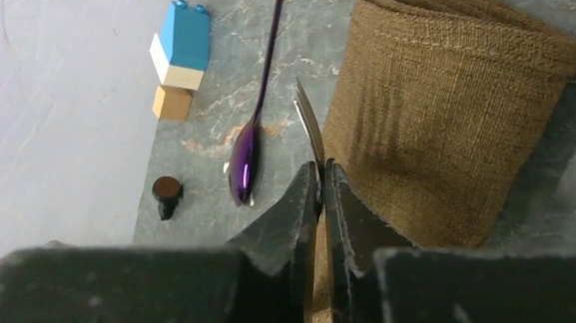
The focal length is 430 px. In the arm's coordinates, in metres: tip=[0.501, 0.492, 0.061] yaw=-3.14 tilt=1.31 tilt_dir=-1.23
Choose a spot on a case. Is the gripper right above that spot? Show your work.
Case: at (448, 116)
Spot straight below the gripper: (355, 169)
Error right in the image ≈ 0.043 m
Error up in the image ≈ 0.011 m
Image right, in the arm's axes = (cos(yaw), sin(yaw)) = (cos(-3.14), sin(-3.14)) = (-1.000, -0.002)
Image up, in the arm's axes = (-sin(yaw), cos(yaw)) = (0.002, -1.000)
Move = error right × image right + error up × image up = 0.043 × (-1.000, -0.002) + 0.011 × (0.002, -1.000) = (-0.043, -0.011) m
Target = tip + move = (0.501, 0.492) + (-0.043, -0.011) = (0.458, 0.481) m
Length of the move = √((-0.043)² + (-0.011)²) = 0.044 m
Lined up (within 0.02 m)? 0.044 ≥ 0.02, so no
